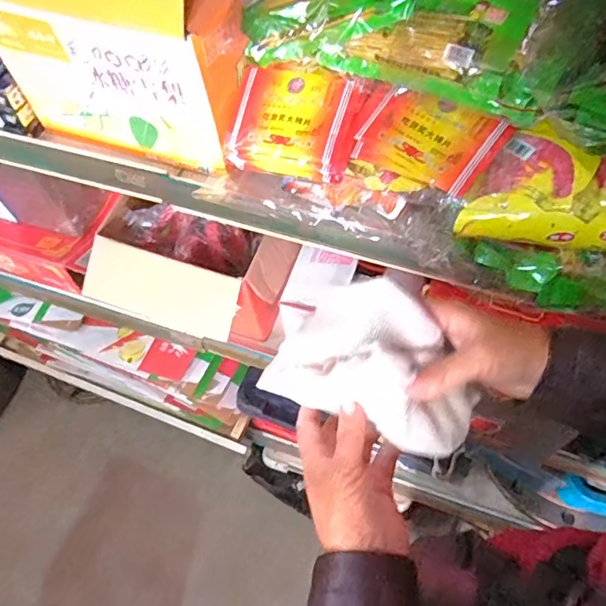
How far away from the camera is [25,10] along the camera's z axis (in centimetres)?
55.3

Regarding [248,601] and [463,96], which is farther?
[248,601]

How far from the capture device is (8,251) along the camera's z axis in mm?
963

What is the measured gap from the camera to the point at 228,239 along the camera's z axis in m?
0.835

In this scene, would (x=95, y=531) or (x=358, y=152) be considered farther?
(x=95, y=531)

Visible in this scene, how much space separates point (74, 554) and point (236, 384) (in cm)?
56.2

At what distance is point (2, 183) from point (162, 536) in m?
0.848

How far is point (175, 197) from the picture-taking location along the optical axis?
0.696m

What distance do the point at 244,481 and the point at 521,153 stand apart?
2.961 feet

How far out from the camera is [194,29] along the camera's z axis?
0.514 m

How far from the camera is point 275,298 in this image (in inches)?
32.98

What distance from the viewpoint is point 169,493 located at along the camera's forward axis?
4.254 feet

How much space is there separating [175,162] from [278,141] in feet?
0.629

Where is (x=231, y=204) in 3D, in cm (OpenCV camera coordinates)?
(-8.8, -12.3, 63.5)

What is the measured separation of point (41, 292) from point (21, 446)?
0.459 metres

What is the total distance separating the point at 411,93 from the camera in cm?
54.3

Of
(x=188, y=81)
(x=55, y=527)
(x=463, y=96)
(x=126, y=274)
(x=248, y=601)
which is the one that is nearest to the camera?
(x=463, y=96)

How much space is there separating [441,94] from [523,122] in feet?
0.284

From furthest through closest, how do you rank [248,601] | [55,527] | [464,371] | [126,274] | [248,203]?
[55,527] → [248,601] → [126,274] → [248,203] → [464,371]

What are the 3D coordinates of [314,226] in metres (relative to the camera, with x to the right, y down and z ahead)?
(0.014, -0.096, 0.633)

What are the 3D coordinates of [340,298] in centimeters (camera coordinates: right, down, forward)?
(2.7, -0.4, 36.8)

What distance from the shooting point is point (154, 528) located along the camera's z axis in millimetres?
1263

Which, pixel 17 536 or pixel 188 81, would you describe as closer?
pixel 188 81
